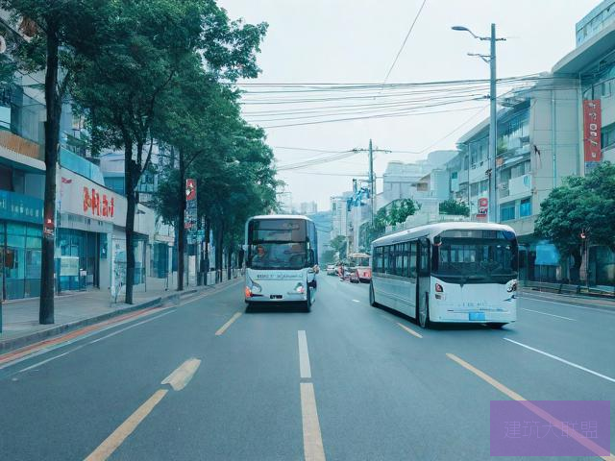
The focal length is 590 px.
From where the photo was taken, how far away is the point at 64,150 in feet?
94.1

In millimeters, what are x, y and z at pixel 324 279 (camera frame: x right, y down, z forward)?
(1786, 5256, 62594)

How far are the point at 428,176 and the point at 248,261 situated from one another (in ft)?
201

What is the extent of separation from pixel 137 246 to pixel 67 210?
62.3ft

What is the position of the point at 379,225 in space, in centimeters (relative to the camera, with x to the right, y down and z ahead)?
(875, -65, 7206)

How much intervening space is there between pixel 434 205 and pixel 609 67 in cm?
3501

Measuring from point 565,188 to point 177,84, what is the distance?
23.2 metres

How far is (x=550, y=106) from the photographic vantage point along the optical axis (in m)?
43.6

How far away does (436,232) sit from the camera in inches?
572

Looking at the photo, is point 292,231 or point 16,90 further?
point 16,90

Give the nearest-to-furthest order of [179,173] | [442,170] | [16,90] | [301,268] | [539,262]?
[301,268] < [16,90] < [179,173] < [539,262] < [442,170]

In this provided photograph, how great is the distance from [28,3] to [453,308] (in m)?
12.1

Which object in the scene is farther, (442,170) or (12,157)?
(442,170)

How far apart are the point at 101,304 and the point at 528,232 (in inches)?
1247

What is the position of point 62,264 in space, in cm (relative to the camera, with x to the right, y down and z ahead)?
(-1069, 149, 2575)

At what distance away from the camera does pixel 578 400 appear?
7270mm

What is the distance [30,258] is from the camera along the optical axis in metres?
25.8

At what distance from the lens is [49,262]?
15.0 meters

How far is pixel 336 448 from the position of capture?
5.43m

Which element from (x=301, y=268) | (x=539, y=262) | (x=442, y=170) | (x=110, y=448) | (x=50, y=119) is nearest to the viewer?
(x=110, y=448)

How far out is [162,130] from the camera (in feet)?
76.6

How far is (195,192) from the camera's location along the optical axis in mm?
33875

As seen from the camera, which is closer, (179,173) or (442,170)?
(179,173)
